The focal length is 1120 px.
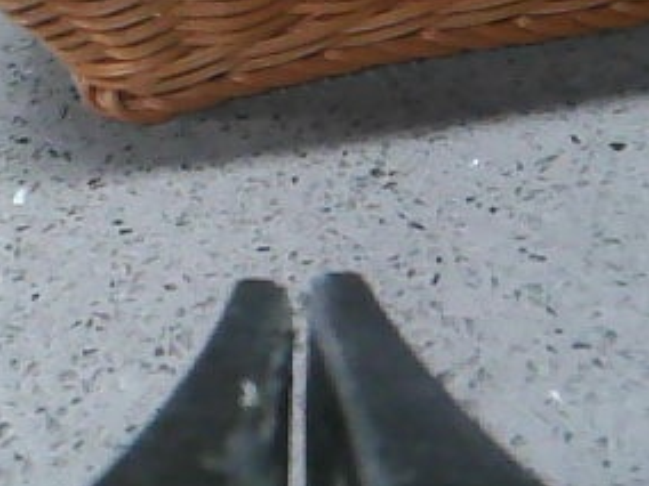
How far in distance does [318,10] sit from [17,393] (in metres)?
0.087

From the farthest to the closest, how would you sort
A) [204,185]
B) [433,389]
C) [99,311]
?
1. [204,185]
2. [99,311]
3. [433,389]

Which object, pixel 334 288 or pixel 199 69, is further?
pixel 199 69

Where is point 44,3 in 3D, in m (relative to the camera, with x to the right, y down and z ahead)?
(-0.049, -0.042, 0.194)

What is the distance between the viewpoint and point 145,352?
0.602 feet

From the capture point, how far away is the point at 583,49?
0.770ft

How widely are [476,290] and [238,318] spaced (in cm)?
9.1

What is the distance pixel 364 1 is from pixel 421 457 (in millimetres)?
142

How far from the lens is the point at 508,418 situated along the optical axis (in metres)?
0.169

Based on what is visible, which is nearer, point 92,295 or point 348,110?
point 92,295

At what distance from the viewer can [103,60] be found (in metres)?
0.211

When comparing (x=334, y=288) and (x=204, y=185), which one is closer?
(x=334, y=288)

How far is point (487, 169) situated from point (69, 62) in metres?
0.082

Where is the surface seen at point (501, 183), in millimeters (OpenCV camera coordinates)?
(32, -11, 206)

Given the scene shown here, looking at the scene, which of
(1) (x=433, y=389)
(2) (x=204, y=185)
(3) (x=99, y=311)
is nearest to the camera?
(1) (x=433, y=389)

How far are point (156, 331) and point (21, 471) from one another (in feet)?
0.099

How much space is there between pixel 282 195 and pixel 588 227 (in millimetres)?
55

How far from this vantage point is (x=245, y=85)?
22.6 centimetres

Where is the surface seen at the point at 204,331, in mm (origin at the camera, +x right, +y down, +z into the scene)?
(-19, 14, 185)

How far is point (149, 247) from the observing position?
0.660 feet

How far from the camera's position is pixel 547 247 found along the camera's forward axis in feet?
0.632

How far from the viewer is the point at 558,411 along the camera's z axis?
0.169 m

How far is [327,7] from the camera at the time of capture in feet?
0.683
